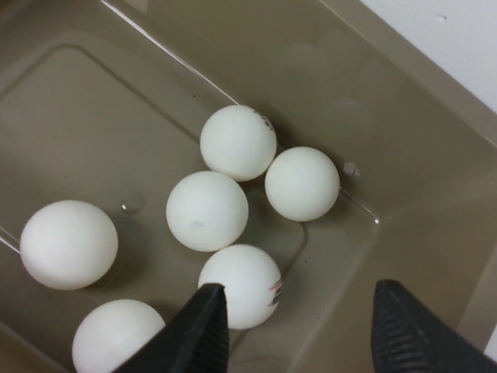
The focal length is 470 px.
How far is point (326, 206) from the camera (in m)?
0.24
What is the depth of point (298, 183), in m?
0.23
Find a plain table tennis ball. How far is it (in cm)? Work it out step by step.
Location: (237, 136)
Endpoints: (204, 125), (272, 159)
Size in the image = sqrt((272 - 204)^2 + (159 - 125)^2) = 76 px
Actual size ≈ 3.9 cm
Distance from the camera = focal length * actual size / size in the image = 470 * 3.9 / 76 = 24.1 cm
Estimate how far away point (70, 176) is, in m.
0.24
